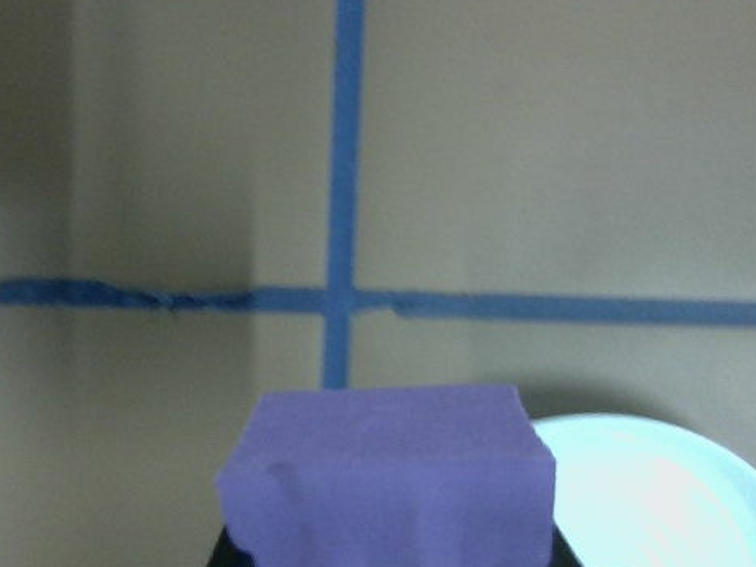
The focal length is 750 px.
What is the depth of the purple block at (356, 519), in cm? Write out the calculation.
True size ≈ 5.4 cm
Endpoints: (225, 519), (551, 519)
Size in the image = 551 − 225 = 326 px
Distance = focal length × true size / size in the image = 750 × 5.4 / 326 = 12.4 cm
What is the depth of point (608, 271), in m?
0.274
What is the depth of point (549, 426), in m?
0.271
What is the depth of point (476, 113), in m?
0.264
